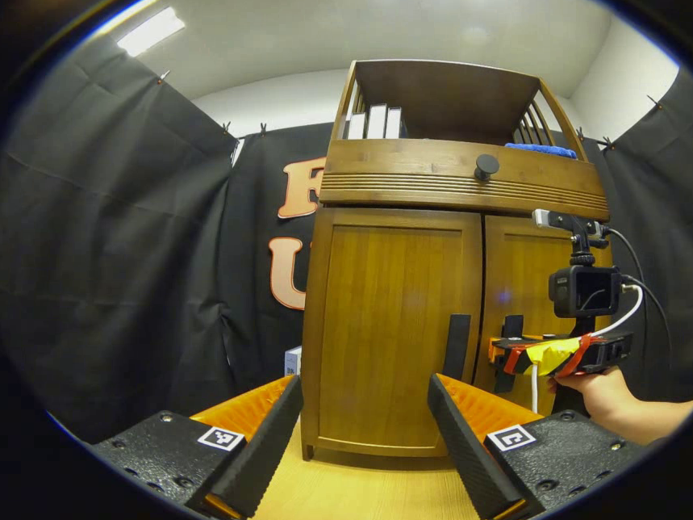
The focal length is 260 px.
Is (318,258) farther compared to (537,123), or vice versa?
(537,123)

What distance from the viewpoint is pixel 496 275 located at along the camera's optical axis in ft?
1.20

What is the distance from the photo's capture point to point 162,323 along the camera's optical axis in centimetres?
77.5

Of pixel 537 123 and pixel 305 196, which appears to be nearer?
pixel 537 123

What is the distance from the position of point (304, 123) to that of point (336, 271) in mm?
1175

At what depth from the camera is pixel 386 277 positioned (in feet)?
1.30

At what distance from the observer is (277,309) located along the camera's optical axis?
3.383 feet

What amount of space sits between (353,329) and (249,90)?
9.002ft

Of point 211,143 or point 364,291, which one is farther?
point 211,143

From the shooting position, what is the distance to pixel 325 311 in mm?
405

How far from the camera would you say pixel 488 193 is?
14.66 inches

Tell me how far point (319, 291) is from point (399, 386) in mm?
222

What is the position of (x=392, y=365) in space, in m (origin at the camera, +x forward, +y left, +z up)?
(0.377, -0.070, -0.192)

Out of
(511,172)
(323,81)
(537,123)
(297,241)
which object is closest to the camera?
(511,172)

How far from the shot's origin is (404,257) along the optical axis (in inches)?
15.54

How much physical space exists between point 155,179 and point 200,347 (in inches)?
30.69

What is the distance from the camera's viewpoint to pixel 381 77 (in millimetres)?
629

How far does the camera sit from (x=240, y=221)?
1099mm

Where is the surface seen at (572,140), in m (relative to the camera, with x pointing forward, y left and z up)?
(0.362, -0.519, 0.314)

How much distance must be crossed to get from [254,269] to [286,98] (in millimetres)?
1752

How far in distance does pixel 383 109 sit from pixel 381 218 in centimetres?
38.6

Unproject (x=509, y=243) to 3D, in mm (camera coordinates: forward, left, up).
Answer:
(366, -269, 30)

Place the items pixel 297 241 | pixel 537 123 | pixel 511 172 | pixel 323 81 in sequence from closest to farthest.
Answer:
pixel 511 172 < pixel 537 123 < pixel 297 241 < pixel 323 81
